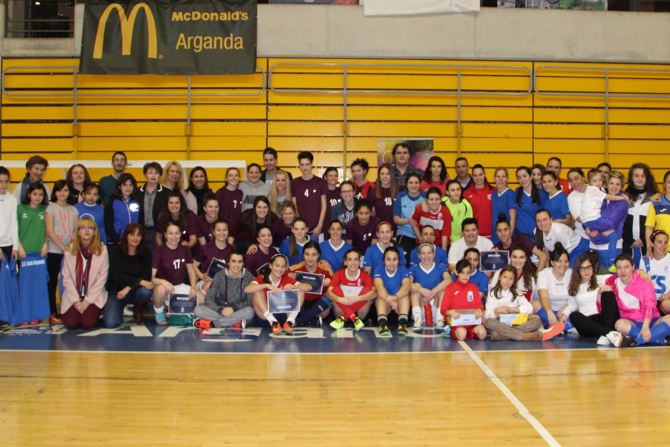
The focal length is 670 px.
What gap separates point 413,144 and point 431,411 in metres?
8.14

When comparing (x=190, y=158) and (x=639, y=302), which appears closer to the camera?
(x=639, y=302)

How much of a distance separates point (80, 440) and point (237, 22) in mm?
9231

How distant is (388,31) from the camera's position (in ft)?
39.6

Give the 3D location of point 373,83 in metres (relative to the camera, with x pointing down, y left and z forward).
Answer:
(-2.55, -0.71, 12.16)

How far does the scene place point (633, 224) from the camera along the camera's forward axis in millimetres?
7986

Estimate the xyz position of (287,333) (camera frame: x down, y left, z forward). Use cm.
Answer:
(118, 51, 741)

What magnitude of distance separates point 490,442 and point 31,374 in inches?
151

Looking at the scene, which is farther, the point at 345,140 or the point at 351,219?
the point at 345,140

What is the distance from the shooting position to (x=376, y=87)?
12142 millimetres

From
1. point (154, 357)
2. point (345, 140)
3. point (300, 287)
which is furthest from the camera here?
point (345, 140)

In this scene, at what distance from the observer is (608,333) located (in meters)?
6.62

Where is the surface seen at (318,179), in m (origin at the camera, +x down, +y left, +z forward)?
(-0.60, 0.22, 9.09)

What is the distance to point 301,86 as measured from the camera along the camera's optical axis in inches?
478

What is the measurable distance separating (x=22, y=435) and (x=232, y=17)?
9.17m

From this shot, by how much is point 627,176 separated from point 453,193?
5220mm

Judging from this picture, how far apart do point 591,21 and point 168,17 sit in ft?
25.3

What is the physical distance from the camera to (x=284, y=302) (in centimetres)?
759

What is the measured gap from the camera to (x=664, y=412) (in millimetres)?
4490

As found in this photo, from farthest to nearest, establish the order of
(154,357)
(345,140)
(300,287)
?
(345,140) > (300,287) > (154,357)

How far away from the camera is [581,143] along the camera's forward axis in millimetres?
12229

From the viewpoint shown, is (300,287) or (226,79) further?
(226,79)

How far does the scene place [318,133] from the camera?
12.2 m
